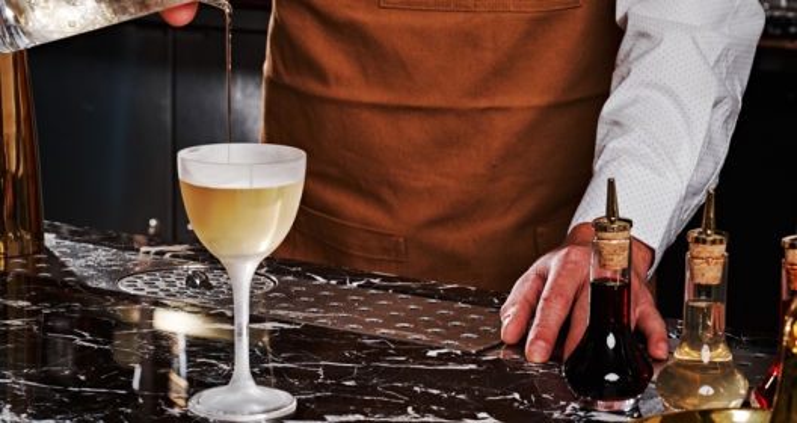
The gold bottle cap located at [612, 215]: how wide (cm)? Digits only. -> 2.3
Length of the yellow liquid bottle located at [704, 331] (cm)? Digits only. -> 13.1
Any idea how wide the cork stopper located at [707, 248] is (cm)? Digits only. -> 2.2
